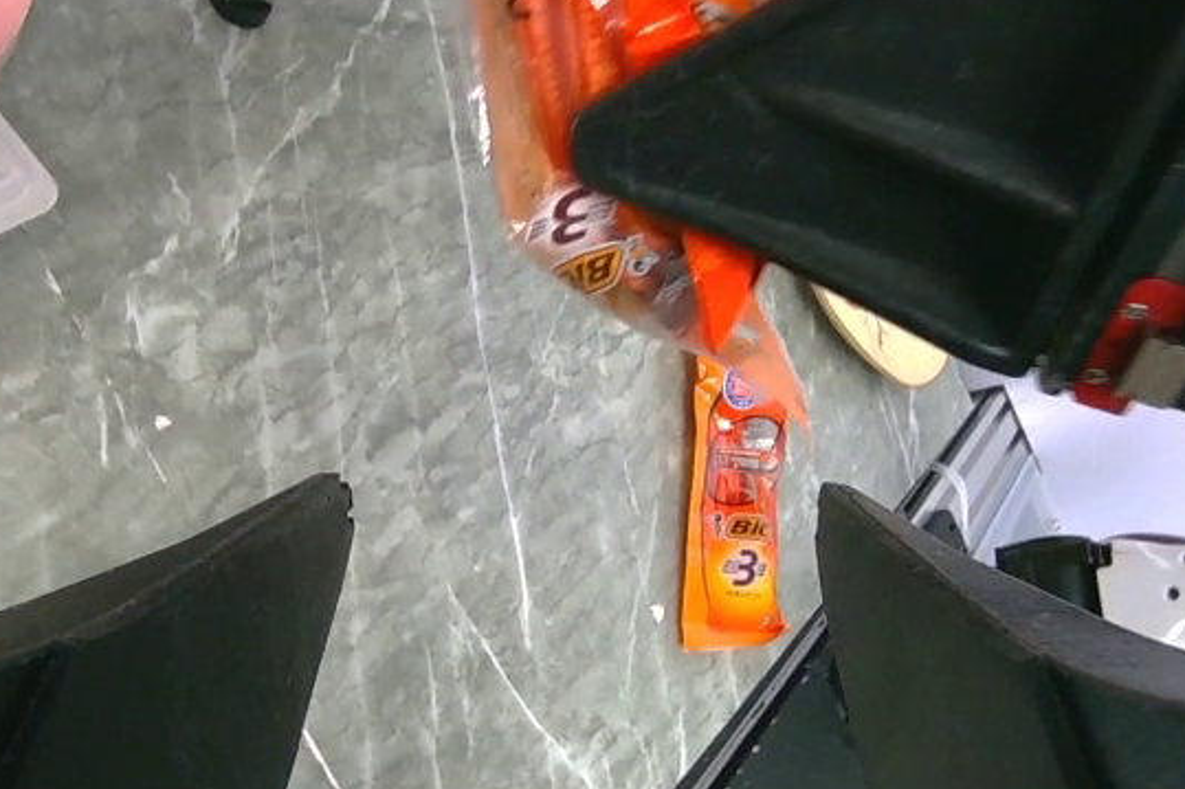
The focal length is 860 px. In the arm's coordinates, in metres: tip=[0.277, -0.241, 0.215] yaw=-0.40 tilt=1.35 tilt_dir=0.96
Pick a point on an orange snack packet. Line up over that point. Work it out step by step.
Orange snack packet: at (733, 517)
Where the gripper would land: (200, 611)
Gap right in the image: about 0.255 m
Gap up in the image: about 0.074 m
Image right, in the arm's axes = (cos(yaw), sin(yaw)) = (cos(-0.40), sin(-0.40)) = (0.921, -0.389)
Image up, in the arm's axes = (-sin(yaw), cos(yaw)) = (0.389, 0.921)
Move = gap right * image right + gap up * image up = 0.255 * (0.921, -0.389) + 0.074 * (0.389, 0.921) = (0.264, -0.031) m
Target = tip + move = (0.277, -0.241) + (0.264, -0.031) = (0.541, -0.272) m
Distance to move = sqrt(0.264^2 + (-0.031)^2) = 0.266 m
Lined up before the move (within 0.02 m)? 0.266 >= 0.02, so no
